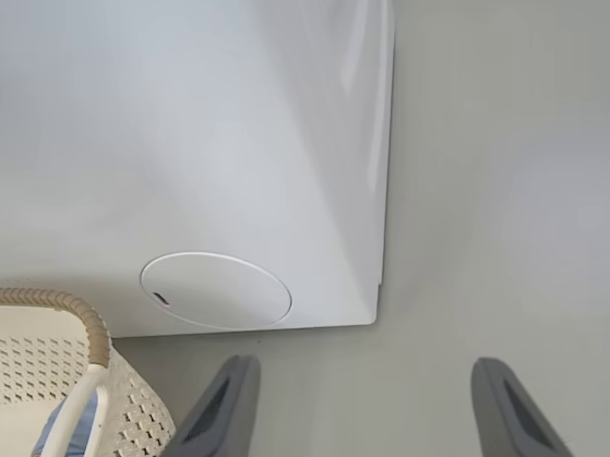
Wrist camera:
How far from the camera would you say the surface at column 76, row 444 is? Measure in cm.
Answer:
~30.1cm
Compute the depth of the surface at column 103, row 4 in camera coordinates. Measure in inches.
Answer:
~8.6in
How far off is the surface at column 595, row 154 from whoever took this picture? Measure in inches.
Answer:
~18.5in
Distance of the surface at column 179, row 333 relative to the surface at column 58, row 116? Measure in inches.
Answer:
~8.8in
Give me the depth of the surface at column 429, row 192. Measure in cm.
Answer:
~49.5cm
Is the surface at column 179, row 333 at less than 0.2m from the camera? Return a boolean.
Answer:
False
